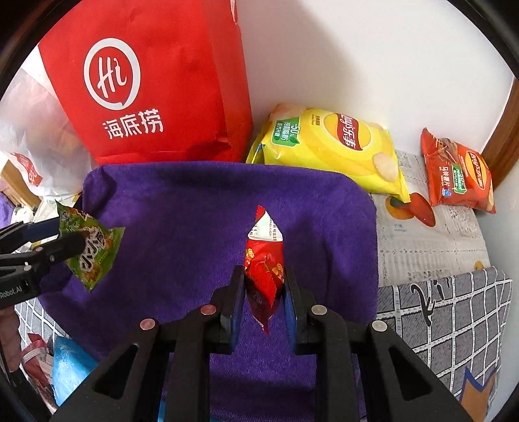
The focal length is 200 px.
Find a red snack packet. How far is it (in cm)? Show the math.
Position in the image: (263, 249)
Edge pixels: (245, 270), (283, 270)
Size in pixels = 283 − 245 = 38 px
Physical size ≈ 2.1 cm
Distance from the camera = focal length × physical size ÷ size in pixels = 200 × 2.1 ÷ 38 = 11.1 cm
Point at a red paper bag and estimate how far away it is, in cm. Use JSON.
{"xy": [148, 80], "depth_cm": 11.7}
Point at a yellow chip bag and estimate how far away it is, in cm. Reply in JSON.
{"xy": [300, 137], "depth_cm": 19.3}
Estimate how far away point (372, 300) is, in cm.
11.1
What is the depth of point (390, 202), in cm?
20.2
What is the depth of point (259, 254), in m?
0.111
